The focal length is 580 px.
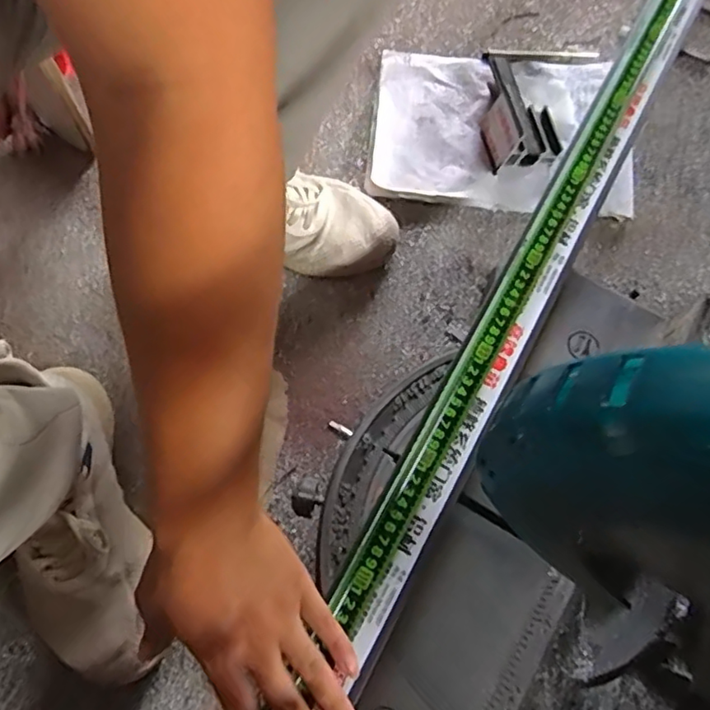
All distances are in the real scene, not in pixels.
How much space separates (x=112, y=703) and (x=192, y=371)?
1.208 ft

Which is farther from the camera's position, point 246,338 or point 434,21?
point 434,21

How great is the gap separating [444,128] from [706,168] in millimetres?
302

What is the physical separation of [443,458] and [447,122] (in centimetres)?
42.6

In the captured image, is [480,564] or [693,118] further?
[693,118]

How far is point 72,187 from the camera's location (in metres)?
0.67

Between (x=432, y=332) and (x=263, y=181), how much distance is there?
14.79 inches

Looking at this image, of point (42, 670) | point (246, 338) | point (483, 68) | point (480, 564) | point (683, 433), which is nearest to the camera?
point (683, 433)

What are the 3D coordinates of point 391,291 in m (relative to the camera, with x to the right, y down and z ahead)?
(0.039, -0.067, 0.616)

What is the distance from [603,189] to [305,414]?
13.94 inches

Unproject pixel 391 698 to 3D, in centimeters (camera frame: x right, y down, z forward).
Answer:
(2.6, 24.8, 42.1)

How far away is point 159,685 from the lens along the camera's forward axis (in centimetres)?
49.2

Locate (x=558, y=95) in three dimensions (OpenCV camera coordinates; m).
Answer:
(0.243, -0.309, 0.694)

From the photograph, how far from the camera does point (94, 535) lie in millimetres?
460

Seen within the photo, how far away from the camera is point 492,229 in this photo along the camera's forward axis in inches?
25.21

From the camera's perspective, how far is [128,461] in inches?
21.48

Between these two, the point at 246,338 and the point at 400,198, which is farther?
the point at 400,198

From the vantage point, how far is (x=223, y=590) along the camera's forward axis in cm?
34.6

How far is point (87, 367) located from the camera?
23.16 inches

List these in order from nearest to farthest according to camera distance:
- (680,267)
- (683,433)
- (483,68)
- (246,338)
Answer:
1. (683,433)
2. (246,338)
3. (680,267)
4. (483,68)

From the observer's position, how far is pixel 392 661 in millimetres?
428

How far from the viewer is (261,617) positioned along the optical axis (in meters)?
0.36

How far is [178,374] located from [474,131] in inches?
21.04
